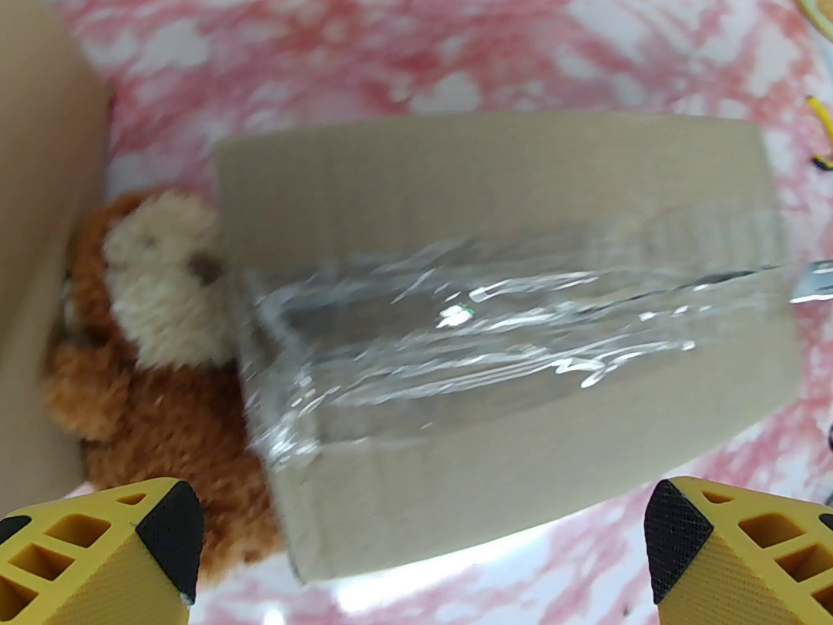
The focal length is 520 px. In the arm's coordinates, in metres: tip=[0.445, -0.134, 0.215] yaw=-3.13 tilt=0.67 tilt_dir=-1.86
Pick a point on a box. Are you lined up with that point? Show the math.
Box: at (408, 436)
Where the gripper would land, going straight down: (354, 450)
Offset right in the image ≈ 0.016 m
Offset up in the image ≈ 0.004 m
Image right, in the arm's axes = (cos(yaw), sin(yaw)) = (cos(-3.13), sin(-3.13)) = (-1.000, -0.012)
Image up, in the arm's axes = (-sin(yaw), cos(yaw)) = (0.012, -1.000)
Move = offset right * image right + offset up * image up = 0.016 * (-1.000, -0.012) + 0.004 * (0.012, -1.000) = (-0.016, -0.004) m
Goal = tip + move = (0.445, -0.134) + (-0.016, -0.004) = (0.429, -0.138) m
Distance to move = sqrt((-0.016)^2 + (-0.004)^2) = 0.016 m
Lined up (within 0.02 m)? 0.016 < 0.02, so yes
